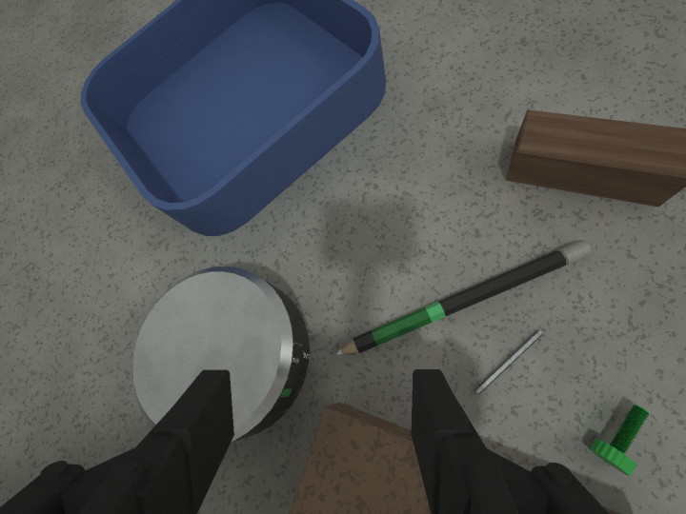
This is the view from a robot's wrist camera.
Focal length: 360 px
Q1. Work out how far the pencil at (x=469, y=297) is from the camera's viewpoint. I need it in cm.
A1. 18.0 cm

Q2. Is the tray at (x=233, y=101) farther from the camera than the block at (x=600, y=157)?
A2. yes

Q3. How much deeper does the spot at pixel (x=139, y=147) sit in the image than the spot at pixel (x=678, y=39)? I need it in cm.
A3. 5.9 cm

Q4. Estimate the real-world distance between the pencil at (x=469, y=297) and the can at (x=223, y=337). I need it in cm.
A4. 12.1 cm

